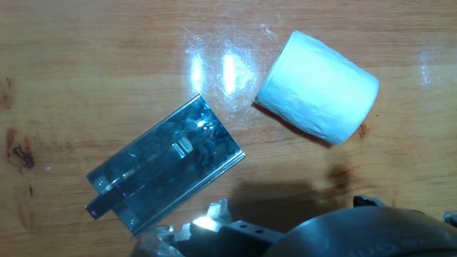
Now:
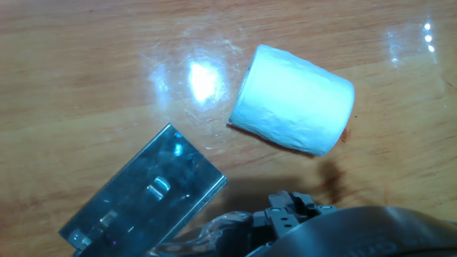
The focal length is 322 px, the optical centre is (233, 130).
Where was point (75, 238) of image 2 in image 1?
[100, 184]
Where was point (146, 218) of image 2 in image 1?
[165, 178]
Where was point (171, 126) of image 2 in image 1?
[201, 97]
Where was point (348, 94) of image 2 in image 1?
[372, 88]
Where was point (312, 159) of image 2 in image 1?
[328, 149]
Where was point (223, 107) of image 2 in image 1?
[251, 87]
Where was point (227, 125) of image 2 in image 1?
[252, 103]
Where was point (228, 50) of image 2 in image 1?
[263, 34]
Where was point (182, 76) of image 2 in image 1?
[217, 53]
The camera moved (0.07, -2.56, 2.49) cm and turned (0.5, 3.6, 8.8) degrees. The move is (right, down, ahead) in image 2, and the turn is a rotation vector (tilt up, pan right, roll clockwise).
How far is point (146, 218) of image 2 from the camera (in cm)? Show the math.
Same point in image 1: (165, 178)
Lens distortion: small
Without the rotation = (165, 178) rotated by (-0.5, -3.6, -8.8) degrees = (152, 193)
Disparity in y = 193 - 218 = -25 px
Pixels from centre = 193 - 130 = 63 px
Depth = (focal length * move down - pixels from centre * move ahead) / disparity = (322 * (-2.56) - 63 * 2.49) / (-25) = (-824.32 - 156.87) / (-25) = -981.19 / (-25) = 39.2 cm
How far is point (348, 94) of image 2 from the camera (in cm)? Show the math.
Same point in image 1: (372, 88)
Lens distortion: small
Without the rotation = (372, 88) rotated by (-0.5, -3.6, -8.8) degrees = (341, 73)
Disparity in y = 73 - 94 = -21 px
Pixels from centre = 73 - 130 = -57 px
Depth = (focal length * move down - pixels from centre * move ahead) / disparity = (322 * (-2.56) - (-57) * 2.49) / (-21) = (-824.32 - (-141.93)) / (-21) = -682.39 / (-21) = 32.5 cm
